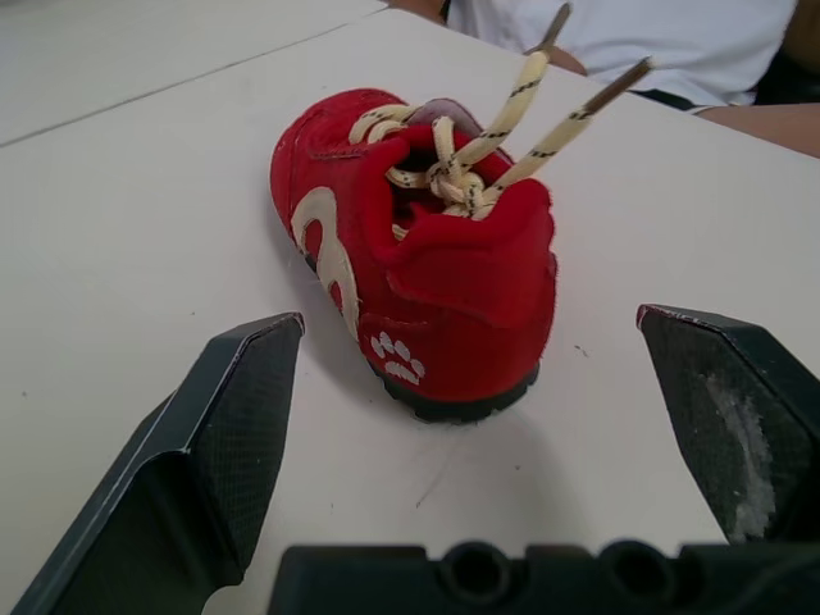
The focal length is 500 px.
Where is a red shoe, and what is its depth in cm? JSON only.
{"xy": [433, 263], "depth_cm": 11.5}
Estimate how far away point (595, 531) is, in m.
0.136
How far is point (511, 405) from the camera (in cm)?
16.4
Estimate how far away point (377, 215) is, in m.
0.132
